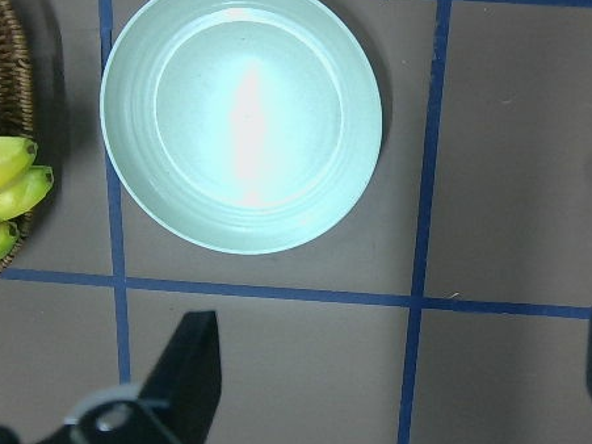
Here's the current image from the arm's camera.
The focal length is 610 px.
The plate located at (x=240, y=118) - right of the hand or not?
No
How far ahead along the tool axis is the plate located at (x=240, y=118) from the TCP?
The plate located at (x=240, y=118): 298mm.
